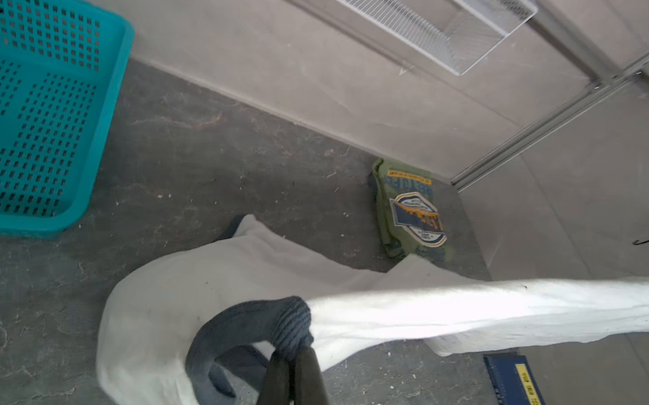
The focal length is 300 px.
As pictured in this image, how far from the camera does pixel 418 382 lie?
53.7 cm

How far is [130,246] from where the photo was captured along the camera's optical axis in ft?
1.238

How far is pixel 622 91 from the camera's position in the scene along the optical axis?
0.775 m

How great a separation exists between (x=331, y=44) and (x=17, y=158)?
21.25 inches

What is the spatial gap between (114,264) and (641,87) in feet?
3.617

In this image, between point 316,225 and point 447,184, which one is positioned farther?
point 447,184

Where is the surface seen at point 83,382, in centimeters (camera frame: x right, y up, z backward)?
(-26.0, -18.2, -29.0)

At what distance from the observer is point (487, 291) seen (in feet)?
0.521

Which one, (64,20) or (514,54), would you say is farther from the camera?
(514,54)

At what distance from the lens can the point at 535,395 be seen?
674mm

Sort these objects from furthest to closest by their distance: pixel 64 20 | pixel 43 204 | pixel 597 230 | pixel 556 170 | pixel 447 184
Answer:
pixel 447 184 → pixel 556 170 → pixel 597 230 → pixel 64 20 → pixel 43 204

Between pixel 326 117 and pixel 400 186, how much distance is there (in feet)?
0.777

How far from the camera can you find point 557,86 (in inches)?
30.50

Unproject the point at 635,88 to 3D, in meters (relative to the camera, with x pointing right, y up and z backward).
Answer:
(0.699, 0.241, -0.758)

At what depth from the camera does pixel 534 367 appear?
0.762 meters

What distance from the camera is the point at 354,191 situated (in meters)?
0.703

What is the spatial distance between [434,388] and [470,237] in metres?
0.451

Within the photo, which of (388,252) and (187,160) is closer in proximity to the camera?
(187,160)

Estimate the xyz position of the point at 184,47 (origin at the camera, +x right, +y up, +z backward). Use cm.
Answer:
(-27.2, 28.1, -54.9)

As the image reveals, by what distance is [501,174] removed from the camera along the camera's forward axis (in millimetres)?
935

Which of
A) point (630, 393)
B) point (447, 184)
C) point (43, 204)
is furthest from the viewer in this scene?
point (447, 184)

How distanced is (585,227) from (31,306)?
1045 mm

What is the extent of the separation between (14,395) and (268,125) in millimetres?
551
